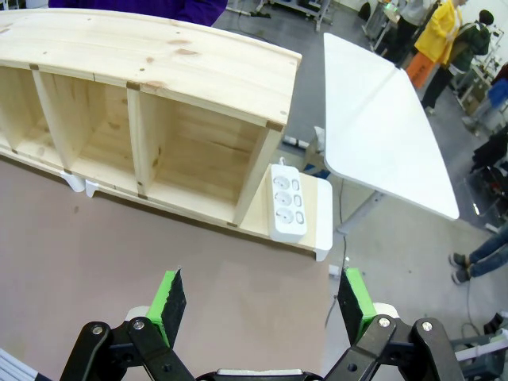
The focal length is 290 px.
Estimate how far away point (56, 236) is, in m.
0.507
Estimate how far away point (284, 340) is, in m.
0.521
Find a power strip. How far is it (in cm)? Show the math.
Pixel: (287, 201)
Opposite edges: (268, 203), (303, 202)
Apparent size = sqrt((303 - 268)^2 + (203 - 202)^2) = 35 px
True size ≈ 7.5 cm
Depth = focal length * true size / apparent size = 290 * 7.5 / 35 = 62.1 cm
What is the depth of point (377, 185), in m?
0.869
